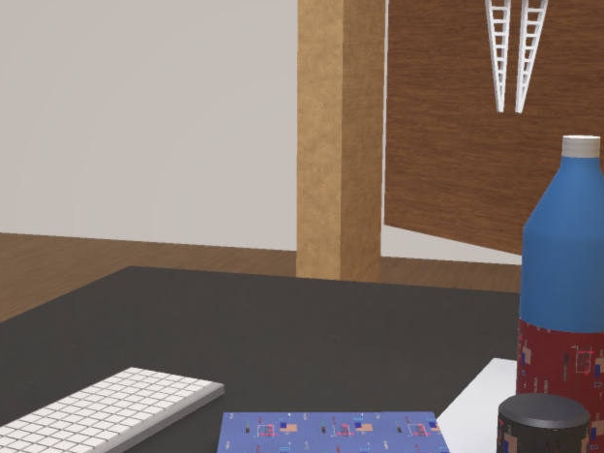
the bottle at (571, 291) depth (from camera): 77 cm
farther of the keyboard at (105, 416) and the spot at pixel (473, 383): the spot at pixel (473, 383)
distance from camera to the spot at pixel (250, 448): 85 cm
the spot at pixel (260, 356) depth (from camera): 122 cm
